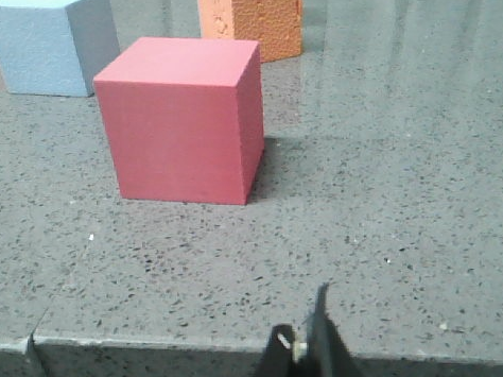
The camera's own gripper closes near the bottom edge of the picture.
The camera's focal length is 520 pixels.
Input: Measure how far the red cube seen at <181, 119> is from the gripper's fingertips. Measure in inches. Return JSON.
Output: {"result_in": 5.7}
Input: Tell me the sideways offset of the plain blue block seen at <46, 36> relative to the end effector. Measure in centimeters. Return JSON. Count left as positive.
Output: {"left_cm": 16.6}
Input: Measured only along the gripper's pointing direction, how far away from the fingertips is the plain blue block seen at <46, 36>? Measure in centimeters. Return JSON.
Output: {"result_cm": 26.2}
